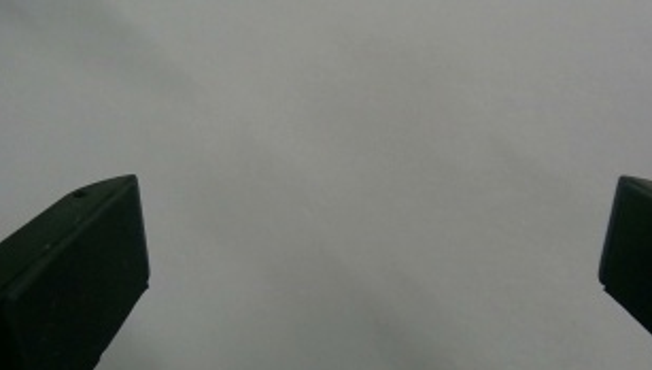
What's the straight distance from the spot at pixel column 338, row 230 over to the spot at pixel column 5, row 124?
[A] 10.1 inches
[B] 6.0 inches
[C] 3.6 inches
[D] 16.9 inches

[B]

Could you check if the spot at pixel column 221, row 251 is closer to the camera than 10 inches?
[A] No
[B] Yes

[B]

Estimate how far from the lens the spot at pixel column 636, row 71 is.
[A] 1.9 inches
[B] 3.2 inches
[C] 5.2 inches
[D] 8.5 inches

[D]

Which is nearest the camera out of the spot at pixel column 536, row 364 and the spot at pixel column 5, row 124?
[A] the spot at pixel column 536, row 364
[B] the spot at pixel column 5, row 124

[A]

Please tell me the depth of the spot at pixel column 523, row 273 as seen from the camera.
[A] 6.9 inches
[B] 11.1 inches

[A]

